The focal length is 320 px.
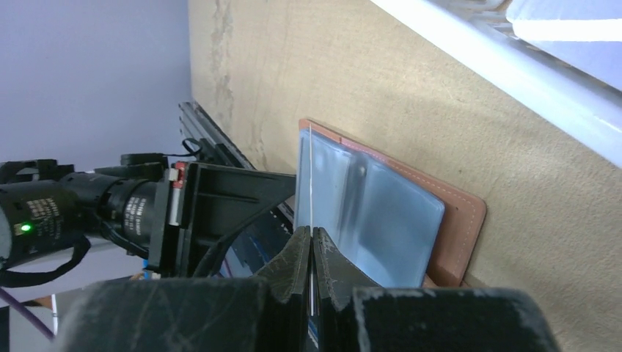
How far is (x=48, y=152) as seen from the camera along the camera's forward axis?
23.54 inches

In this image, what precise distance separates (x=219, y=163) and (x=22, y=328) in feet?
3.117

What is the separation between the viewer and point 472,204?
0.141 m

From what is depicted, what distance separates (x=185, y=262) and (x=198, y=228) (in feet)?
0.092

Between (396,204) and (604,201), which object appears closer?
(604,201)

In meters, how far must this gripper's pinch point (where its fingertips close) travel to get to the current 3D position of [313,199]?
0.089

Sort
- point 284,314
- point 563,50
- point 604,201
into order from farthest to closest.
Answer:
1. point 604,201
2. point 563,50
3. point 284,314

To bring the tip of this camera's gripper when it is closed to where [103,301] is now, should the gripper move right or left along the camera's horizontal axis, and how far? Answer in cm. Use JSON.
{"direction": "left", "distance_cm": 2.0}

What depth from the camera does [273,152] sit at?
31.7 centimetres

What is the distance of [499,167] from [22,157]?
766 millimetres

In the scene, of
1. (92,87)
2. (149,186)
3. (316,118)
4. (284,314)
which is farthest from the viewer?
(92,87)

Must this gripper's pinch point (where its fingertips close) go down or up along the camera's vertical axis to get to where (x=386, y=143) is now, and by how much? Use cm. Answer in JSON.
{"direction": "up", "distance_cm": 4.7}

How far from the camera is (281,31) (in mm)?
271

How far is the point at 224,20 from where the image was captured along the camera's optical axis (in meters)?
0.392

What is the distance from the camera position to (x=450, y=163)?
0.483 feet

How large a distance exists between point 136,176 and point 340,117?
0.295m

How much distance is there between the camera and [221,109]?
45.2 centimetres

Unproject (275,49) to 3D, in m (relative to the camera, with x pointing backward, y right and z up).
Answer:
(-0.284, -0.037, 0.117)

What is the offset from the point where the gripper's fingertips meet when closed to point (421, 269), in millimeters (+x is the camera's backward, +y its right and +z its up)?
(-13, 55, -19)

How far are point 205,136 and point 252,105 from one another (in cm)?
23.0

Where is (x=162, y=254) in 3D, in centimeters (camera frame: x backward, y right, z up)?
(-24.1, -11.8, -5.7)

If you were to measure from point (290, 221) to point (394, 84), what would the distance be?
18.2 centimetres

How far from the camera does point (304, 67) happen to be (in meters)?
0.247

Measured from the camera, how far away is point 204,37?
48.4 centimetres

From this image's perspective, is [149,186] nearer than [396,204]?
No

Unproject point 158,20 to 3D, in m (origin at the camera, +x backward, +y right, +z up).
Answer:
(-0.602, -0.302, 0.306)

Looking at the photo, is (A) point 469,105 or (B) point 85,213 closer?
(A) point 469,105
